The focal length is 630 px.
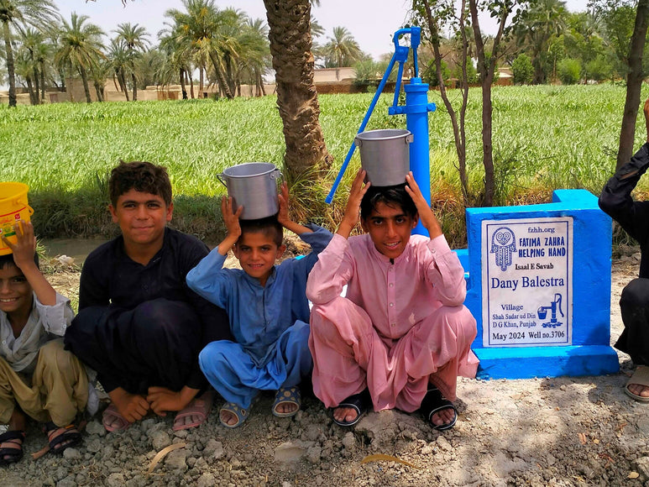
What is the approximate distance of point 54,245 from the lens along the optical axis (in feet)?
21.3

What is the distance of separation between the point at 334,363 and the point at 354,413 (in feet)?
0.76

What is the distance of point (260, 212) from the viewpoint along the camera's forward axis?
2.59 metres

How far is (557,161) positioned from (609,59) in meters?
1.07

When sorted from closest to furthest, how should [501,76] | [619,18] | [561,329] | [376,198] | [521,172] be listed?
[376,198] < [561,329] < [619,18] < [521,172] < [501,76]

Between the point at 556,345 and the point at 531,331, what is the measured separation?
140 millimetres

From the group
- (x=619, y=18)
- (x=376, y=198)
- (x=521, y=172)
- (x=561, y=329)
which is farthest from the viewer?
(x=521, y=172)

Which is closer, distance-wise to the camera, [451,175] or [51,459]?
[51,459]

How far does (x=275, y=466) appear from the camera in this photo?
2.50 meters

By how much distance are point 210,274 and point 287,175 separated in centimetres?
349

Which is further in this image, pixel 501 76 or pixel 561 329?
pixel 501 76

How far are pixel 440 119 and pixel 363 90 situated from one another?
30715 mm

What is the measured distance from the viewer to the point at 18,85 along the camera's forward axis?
2423 inches

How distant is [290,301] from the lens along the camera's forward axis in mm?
2847

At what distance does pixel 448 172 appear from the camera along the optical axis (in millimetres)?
5874

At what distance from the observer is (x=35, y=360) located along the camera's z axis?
279cm

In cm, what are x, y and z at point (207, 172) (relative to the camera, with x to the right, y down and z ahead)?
(-138, -84, 757)

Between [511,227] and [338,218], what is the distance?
2.94 m

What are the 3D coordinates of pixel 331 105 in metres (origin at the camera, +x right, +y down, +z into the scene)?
(0.21, -4.11, 18.78)

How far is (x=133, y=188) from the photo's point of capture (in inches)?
106

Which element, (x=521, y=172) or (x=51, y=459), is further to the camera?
(x=521, y=172)

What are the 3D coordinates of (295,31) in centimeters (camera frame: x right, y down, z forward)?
(-25, -185, 554)

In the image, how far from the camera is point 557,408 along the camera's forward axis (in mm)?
2626
